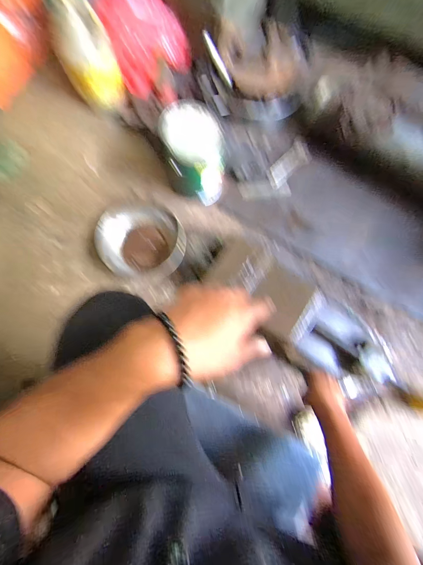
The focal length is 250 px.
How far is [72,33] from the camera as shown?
0.676 metres

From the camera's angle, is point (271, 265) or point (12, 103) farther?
point (12, 103)

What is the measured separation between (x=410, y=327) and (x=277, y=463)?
1.808 feet

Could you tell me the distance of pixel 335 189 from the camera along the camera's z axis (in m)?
0.991

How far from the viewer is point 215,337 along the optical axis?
23.8cm

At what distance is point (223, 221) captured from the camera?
811 millimetres

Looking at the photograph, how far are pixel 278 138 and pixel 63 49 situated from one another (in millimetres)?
724

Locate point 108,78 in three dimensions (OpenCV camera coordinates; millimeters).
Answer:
(-332, -656, 795)

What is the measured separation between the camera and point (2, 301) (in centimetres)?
80.9

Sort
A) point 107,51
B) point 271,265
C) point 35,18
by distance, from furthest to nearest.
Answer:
point 35,18, point 107,51, point 271,265

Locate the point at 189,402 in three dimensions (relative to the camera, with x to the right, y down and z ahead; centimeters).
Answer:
(-4.8, 25.7, 52.9)

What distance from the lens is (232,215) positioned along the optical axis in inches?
32.49

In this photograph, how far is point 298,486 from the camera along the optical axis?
49.8 cm

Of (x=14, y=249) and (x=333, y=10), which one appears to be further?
(x=333, y=10)

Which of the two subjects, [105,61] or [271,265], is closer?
[271,265]

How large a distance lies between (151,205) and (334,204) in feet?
2.375

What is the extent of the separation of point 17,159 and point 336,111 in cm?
107.7

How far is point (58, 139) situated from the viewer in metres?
0.877

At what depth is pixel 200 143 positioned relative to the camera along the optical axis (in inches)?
28.94

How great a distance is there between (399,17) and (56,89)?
1.195 m

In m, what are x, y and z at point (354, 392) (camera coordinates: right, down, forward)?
(0.413, 0.319, 0.713)

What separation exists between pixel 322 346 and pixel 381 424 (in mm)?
316

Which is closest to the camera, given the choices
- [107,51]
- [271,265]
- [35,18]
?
[271,265]
